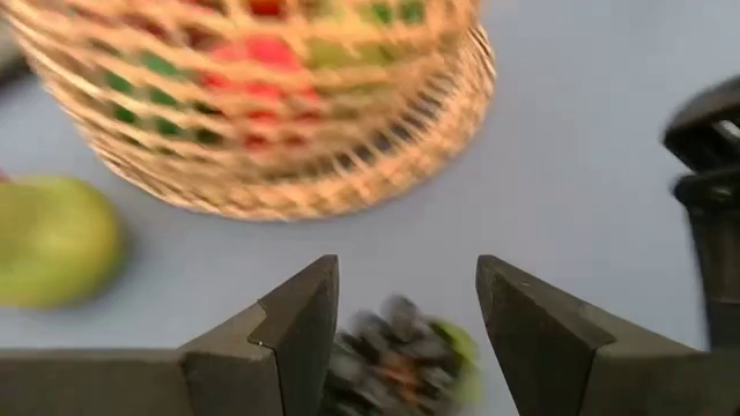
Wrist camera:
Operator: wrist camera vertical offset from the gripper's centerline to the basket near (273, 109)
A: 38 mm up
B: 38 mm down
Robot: A
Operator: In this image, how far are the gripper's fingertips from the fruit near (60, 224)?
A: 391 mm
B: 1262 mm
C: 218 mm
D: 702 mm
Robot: C
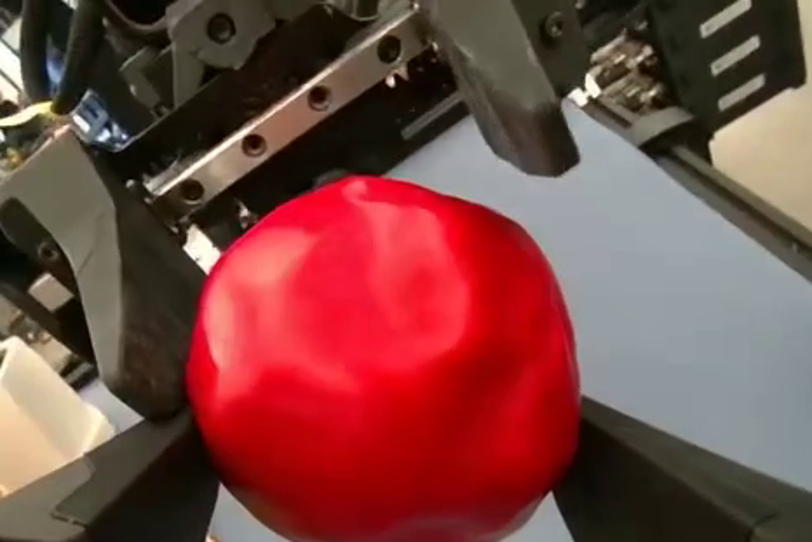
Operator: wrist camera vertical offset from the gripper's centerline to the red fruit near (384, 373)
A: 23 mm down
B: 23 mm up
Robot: B
